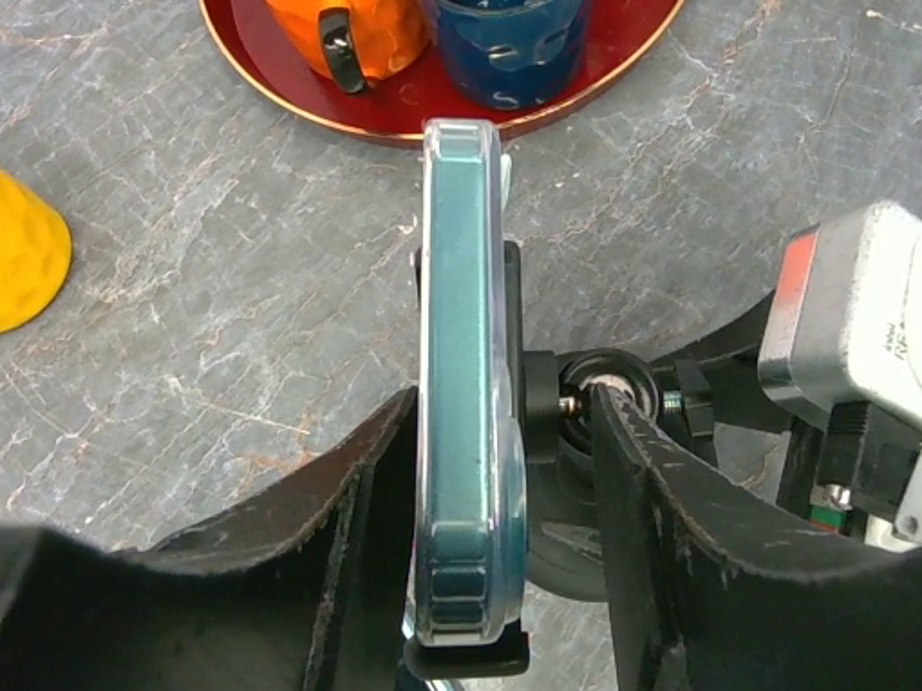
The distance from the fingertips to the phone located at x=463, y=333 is 6 cm.
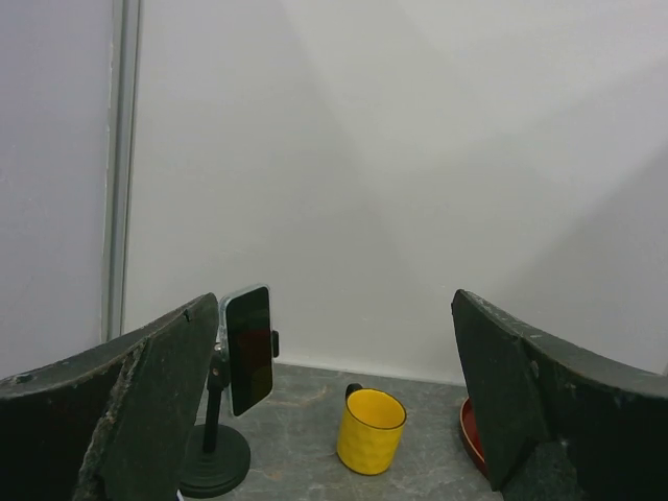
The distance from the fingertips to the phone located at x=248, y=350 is 35 cm.
